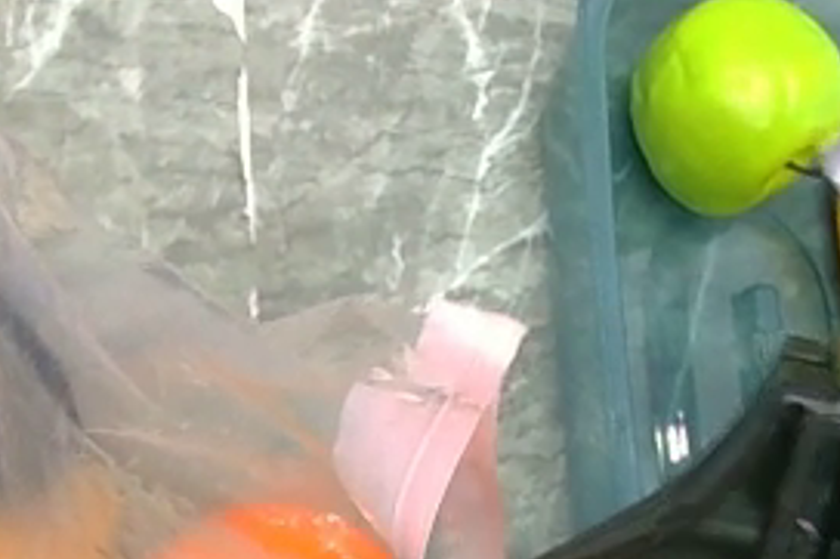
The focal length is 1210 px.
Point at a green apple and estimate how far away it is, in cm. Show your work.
Pixel: (742, 84)
Endpoints: (656, 176), (813, 18)
Span in pixels = sqrt((813 - 656)^2 + (176 - 18)^2) = 223 px
Actual span ≈ 7.8 cm
Distance from the camera = focal length * actual span / span in pixels = 1210 * 7.8 / 223 = 42.3 cm
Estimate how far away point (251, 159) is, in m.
0.409
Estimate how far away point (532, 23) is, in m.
0.469
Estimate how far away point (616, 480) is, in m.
0.457
